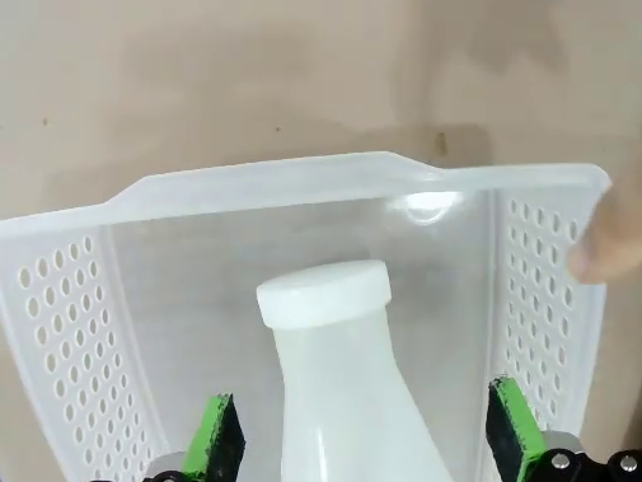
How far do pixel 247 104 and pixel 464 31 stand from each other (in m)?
0.097

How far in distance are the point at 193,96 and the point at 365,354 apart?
12.5cm

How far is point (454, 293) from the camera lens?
20.2 centimetres

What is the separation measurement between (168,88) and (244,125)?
0.123ft

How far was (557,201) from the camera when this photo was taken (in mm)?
148

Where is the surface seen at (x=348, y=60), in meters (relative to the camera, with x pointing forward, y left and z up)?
(0.180, -0.011, 0.075)

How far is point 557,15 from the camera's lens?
0.569 ft

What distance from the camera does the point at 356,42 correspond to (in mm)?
179

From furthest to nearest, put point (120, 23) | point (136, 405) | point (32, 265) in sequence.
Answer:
point (136, 405) > point (120, 23) > point (32, 265)

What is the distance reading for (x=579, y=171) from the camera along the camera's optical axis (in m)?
0.121

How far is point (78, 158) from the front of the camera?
189 millimetres

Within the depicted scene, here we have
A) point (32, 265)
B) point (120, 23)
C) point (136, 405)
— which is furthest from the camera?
point (136, 405)

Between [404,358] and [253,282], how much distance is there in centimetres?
7.9

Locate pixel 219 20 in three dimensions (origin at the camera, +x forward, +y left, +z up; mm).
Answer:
(176, 43, 93)

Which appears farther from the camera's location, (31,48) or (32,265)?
(31,48)

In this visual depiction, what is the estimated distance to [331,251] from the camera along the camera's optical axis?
19.8 cm

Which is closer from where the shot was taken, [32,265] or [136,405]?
[32,265]

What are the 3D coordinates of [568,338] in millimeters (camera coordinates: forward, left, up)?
(149, -90, -35)

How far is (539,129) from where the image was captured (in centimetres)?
18.6

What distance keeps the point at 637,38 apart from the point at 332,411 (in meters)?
0.222

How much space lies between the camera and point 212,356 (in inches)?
8.31

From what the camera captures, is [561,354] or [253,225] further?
[253,225]

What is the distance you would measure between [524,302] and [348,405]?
0.087m
